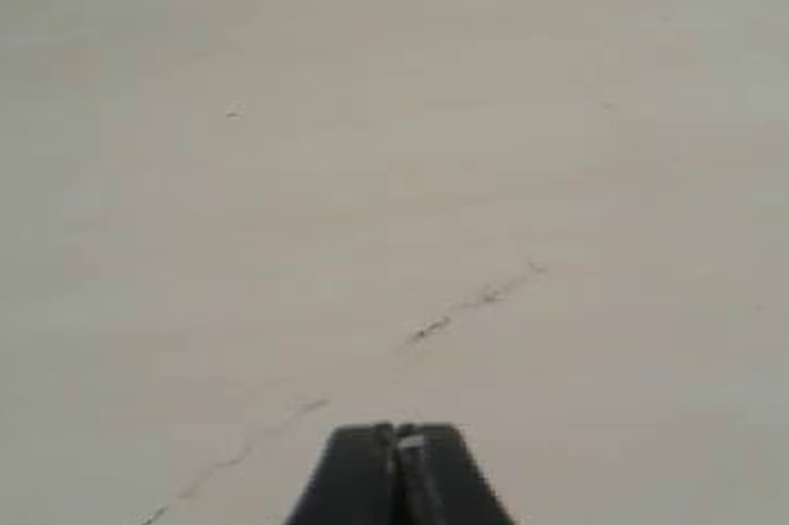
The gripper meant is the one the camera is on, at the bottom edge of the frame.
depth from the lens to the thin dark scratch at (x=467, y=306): about 38.7 cm
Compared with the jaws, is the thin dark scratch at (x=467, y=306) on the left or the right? right
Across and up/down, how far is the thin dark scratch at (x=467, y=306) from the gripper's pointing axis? right by 2.8 cm, down by 9.5 cm
